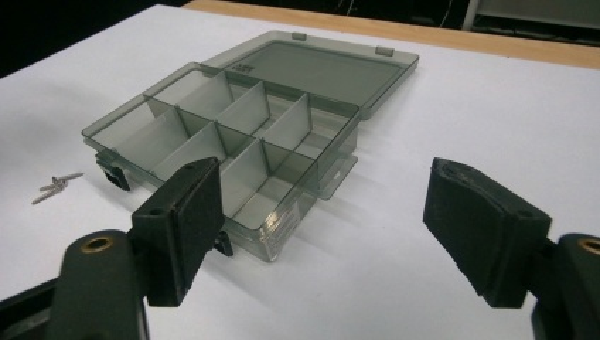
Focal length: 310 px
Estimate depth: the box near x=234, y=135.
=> The camera is 23.8 centimetres from the box near x=234, y=135.
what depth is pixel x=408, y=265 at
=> Pixel x=408, y=265 sits about 19.1 centimetres away.
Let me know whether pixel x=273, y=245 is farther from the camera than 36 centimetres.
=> no
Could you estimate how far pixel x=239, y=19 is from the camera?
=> Roughly 49.6 centimetres from the viewpoint.
